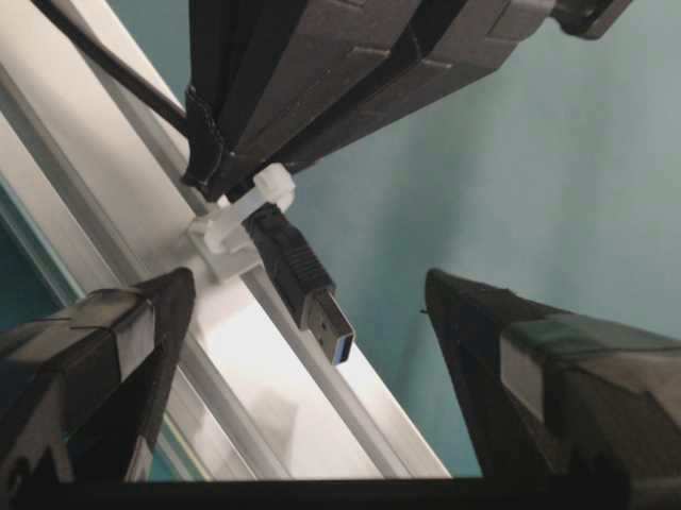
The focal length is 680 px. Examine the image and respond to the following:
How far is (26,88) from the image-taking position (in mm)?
190

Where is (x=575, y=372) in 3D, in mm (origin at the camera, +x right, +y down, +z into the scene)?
(32, 16, 88)

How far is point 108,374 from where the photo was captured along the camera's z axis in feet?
0.35

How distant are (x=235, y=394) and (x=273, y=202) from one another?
0.05 m

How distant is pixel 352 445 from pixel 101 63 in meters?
0.13

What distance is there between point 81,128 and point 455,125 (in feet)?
0.52

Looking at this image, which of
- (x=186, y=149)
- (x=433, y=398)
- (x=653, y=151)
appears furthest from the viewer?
(x=653, y=151)

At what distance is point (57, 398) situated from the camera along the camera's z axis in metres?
0.09

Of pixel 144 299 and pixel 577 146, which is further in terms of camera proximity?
pixel 577 146

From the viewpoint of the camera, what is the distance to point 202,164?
0.540 ft

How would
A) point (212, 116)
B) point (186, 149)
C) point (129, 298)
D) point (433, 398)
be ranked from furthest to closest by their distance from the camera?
point (433, 398) > point (186, 149) > point (212, 116) > point (129, 298)

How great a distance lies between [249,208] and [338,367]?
5.9 centimetres

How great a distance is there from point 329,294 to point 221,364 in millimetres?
49

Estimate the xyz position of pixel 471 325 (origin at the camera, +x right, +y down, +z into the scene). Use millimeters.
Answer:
(28, 15, 130)

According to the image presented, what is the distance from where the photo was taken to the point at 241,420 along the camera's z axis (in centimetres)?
18.0

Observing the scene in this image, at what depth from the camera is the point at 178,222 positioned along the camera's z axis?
0.639 feet

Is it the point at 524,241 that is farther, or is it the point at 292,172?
the point at 524,241

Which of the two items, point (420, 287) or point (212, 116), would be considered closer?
point (212, 116)

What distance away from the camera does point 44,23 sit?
198 mm

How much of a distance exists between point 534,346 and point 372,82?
0.219 feet

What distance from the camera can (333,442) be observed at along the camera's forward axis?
0.19 metres

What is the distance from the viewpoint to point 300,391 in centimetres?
18.9

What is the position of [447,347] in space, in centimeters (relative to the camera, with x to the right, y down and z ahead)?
(2.7, 2.2, 15.3)
